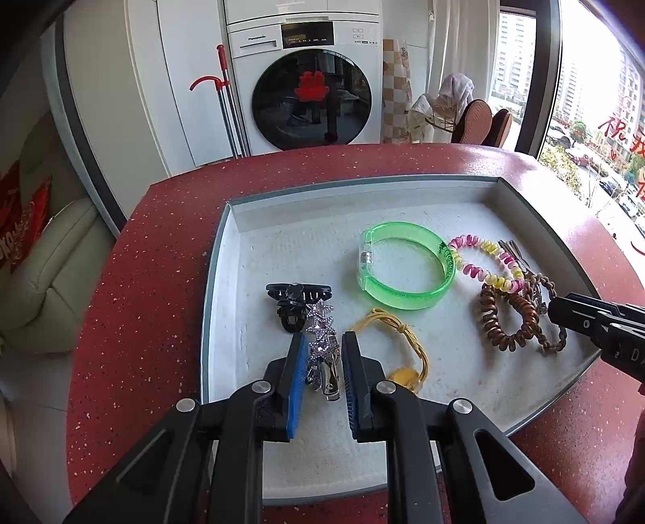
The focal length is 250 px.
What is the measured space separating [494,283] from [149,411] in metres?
0.252

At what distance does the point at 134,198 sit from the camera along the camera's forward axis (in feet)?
2.191

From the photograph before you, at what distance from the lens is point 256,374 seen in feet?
0.445

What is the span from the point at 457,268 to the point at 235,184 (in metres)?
0.265

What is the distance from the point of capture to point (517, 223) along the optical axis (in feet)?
0.661

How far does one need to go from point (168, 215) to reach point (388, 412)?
12.18 inches

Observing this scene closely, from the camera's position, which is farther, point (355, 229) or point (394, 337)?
point (355, 229)

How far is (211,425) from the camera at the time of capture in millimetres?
63

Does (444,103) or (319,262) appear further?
(444,103)

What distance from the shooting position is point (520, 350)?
0.417 ft

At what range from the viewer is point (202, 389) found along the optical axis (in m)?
0.098

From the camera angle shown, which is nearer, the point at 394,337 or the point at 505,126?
the point at 394,337

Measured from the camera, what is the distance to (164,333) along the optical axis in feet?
0.517

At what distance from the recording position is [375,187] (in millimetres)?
208

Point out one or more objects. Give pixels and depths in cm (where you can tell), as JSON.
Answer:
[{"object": "translucent green bangle", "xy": [403, 266]}, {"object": "yellow cord bracelet", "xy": [403, 342]}, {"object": "shallow grey tray", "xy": [217, 258], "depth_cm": 15.8}, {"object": "speckled red counter", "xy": [133, 290], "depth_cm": 18.7}, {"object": "star-studded silver hair clip", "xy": [320, 355], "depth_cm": 12.6}]

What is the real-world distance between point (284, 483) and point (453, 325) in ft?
0.459

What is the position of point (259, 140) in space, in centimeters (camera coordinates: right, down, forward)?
(-27.7, -57.6, 92.0)

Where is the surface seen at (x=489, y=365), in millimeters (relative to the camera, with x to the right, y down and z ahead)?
(104, 57, 125)
